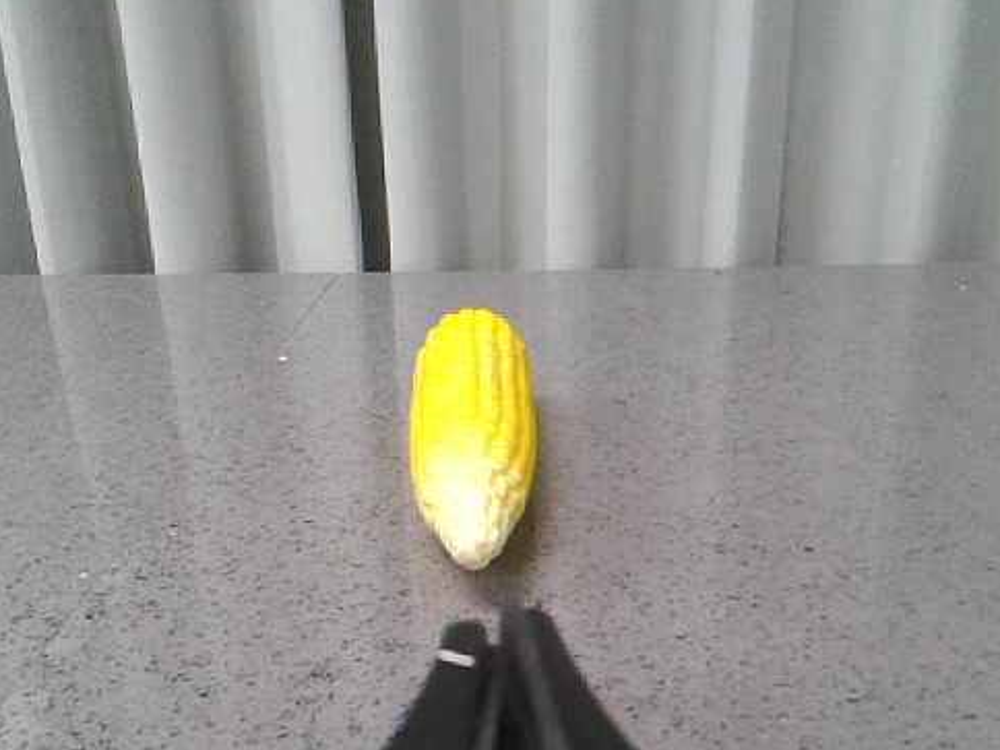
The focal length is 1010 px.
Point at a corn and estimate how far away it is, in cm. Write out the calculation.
Position in the image: (472, 418)
Edge pixels: (412, 439), (536, 439)
Size in the image = 536 - 412 = 124 px
Real size ≈ 4.4 cm
Depth = focal length × real size / size in the image = 1010 × 4.4 / 124 = 35.8 cm
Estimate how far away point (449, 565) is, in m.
0.34
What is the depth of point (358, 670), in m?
0.29
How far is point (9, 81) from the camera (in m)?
0.71
